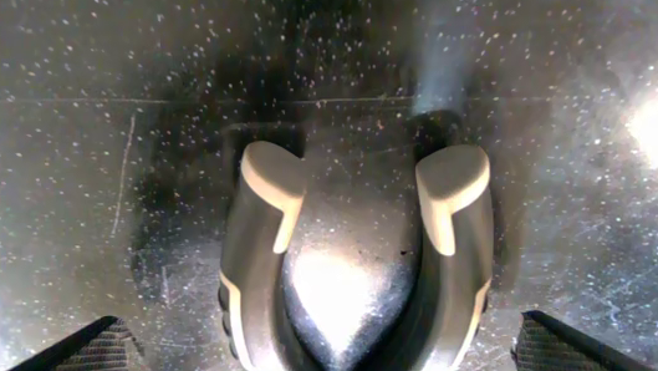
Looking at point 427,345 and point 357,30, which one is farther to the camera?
point 427,345

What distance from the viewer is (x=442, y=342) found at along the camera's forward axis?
0.304 ft

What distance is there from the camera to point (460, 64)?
0.074m

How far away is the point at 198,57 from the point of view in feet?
0.229

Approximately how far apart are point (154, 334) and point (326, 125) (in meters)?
0.072

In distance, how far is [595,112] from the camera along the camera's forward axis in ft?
0.265

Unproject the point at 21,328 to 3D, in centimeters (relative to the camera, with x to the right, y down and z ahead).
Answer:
(-7.9, 3.7, 9.9)

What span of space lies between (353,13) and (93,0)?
1.69 inches

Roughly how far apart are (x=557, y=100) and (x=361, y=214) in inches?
1.74

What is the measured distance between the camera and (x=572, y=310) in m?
0.108

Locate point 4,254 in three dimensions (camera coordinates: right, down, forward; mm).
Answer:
(-74, 16, 87)

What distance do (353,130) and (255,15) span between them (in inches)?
1.07

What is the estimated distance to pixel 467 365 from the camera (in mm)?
117

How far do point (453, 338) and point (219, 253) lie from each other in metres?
0.056

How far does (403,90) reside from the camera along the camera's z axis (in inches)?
2.98

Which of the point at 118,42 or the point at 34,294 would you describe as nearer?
the point at 118,42

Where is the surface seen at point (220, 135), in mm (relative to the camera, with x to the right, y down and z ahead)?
(-21, -10, 77)

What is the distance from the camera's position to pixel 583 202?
0.091 metres

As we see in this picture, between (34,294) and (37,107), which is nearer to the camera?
(37,107)

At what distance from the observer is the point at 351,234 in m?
0.091

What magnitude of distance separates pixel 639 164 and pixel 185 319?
0.360 ft
